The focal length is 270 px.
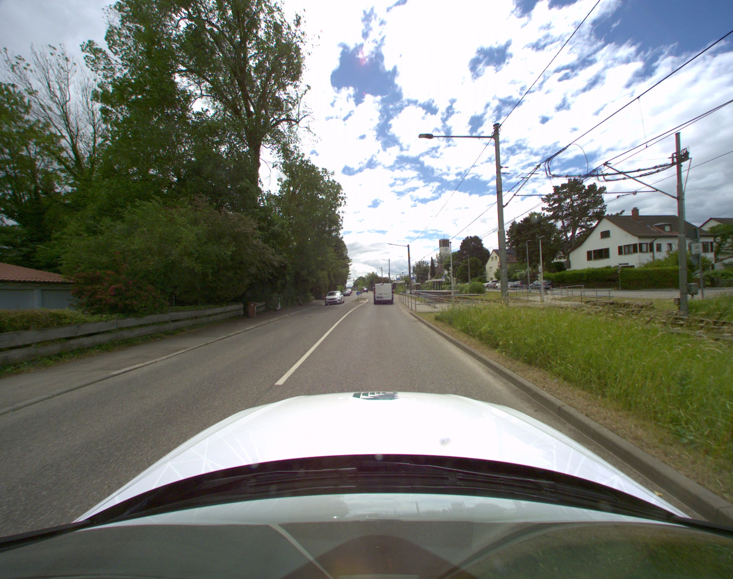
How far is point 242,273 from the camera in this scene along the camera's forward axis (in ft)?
46.4

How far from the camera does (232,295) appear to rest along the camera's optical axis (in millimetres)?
14649

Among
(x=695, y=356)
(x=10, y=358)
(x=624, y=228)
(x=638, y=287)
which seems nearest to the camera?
(x=695, y=356)

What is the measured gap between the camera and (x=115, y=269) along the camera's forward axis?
29.5 ft

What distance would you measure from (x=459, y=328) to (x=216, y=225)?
37.5ft

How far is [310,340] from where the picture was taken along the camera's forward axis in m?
8.08

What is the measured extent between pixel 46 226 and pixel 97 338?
79.7 ft

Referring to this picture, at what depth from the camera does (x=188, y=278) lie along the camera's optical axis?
41.5 feet

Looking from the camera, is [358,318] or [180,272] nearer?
[180,272]

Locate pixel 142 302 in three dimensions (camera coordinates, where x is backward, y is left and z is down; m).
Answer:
(-8.89, 7.44, 0.47)

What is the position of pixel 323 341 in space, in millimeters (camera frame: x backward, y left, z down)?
(-7883, 1382, 1536)

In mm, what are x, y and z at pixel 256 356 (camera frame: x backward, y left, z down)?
(-6417, 2699, 1591)

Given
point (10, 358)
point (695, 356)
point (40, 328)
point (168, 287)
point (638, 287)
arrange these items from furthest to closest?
point (638, 287)
point (168, 287)
point (40, 328)
point (10, 358)
point (695, 356)

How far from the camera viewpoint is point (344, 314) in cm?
1609

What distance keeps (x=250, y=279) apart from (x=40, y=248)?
17.4m

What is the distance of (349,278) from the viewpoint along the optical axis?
6972 centimetres

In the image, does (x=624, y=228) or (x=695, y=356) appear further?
(x=624, y=228)

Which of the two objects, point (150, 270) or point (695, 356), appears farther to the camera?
point (150, 270)

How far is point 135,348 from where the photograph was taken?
7.81 meters

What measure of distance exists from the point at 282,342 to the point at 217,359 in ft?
6.55

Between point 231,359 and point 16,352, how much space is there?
4271 millimetres

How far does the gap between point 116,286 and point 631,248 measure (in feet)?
164

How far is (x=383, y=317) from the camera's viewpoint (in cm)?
1427
